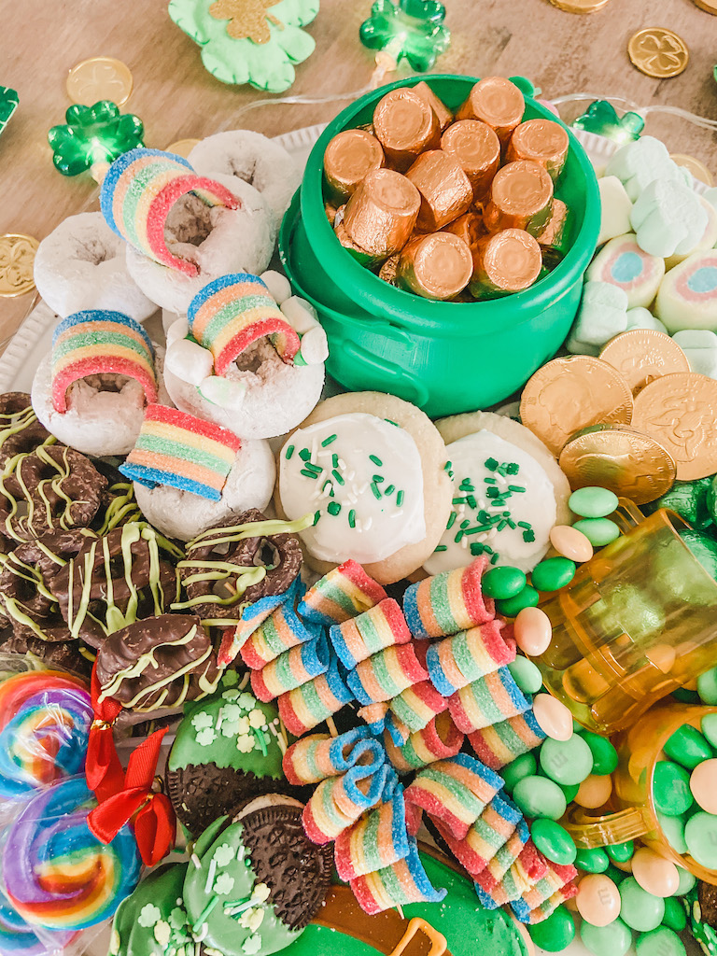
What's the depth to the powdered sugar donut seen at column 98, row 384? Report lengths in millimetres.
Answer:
Approx. 377mm.
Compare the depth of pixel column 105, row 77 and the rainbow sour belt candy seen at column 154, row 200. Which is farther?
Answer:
Pixel column 105, row 77.
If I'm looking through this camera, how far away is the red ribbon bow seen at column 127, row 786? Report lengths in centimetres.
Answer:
Approx. 33.8cm.
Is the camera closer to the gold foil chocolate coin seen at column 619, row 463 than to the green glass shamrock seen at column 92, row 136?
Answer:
Yes.
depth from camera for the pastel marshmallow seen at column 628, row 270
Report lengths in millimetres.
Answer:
Approx. 415mm.
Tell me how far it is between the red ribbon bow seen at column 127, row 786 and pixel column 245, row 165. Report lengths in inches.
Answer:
Approx. 9.4in.
